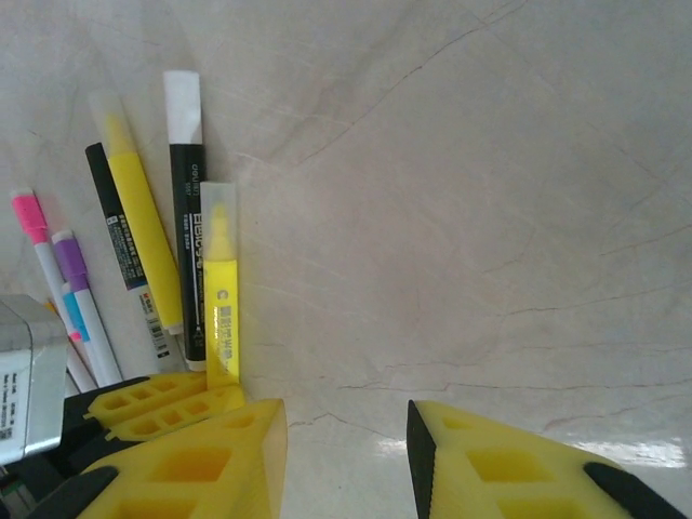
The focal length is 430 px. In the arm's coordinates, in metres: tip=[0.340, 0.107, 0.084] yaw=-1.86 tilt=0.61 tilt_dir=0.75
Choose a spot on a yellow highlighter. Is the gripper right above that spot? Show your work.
Yellow highlighter: pixel (149, 240)
Going straight down, the gripper lands at: (449, 328)
Error right in the picture ≈ -0.155 m
Error up in the picture ≈ 0.026 m
Picture right, in the arm's axes = (cos(yaw), sin(yaw)) = (cos(-1.86), sin(-1.86)) = (-0.285, -0.958)
Picture up, in the arm's axes = (-sin(yaw), cos(yaw)) = (0.958, -0.285)
Move = error right × picture right + error up × picture up = -0.155 × (-0.285, -0.958) + 0.026 × (0.958, -0.285) = (0.069, 0.141) m
New position = tip + move = (0.340, 0.107) + (0.069, 0.141) = (0.409, 0.248) m
Length of the move = √(0.069² + 0.141²) = 0.157 m
Lined up (within 0.02 m)? 0.157 ≥ 0.02, so no
